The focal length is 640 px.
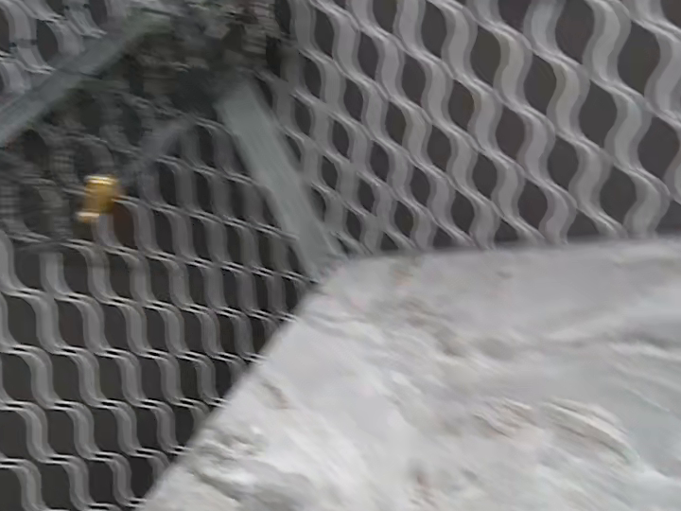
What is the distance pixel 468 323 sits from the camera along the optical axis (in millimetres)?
674

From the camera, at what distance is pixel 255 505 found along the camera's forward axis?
58.4 cm

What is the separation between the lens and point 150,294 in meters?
0.750

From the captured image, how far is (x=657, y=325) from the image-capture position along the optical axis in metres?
0.569

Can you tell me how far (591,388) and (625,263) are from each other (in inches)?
5.99

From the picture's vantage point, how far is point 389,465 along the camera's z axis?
0.560m

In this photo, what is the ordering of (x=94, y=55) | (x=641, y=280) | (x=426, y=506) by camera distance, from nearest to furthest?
(x=426, y=506), (x=641, y=280), (x=94, y=55)

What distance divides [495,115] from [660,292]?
0.752ft

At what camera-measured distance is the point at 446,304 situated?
0.717 m

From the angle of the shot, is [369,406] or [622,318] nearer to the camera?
[622,318]

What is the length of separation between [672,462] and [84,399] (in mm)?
548

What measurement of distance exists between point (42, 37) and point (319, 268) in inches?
18.96

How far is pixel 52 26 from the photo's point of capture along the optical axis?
2.198 feet

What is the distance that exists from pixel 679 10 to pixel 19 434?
0.698 m

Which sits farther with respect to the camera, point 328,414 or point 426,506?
point 328,414

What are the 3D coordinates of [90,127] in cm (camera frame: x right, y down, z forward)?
(-29.0, -13.8, 69.8)

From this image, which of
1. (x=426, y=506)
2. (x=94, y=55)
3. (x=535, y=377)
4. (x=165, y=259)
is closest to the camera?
(x=426, y=506)

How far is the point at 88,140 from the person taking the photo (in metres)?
0.695

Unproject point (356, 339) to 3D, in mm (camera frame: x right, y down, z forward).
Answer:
(9, 91, 734)

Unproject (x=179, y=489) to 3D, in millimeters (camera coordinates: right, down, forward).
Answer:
(-176, 237, 647)

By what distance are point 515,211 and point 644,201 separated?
12.3 cm

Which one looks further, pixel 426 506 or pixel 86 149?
pixel 86 149

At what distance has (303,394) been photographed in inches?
27.23
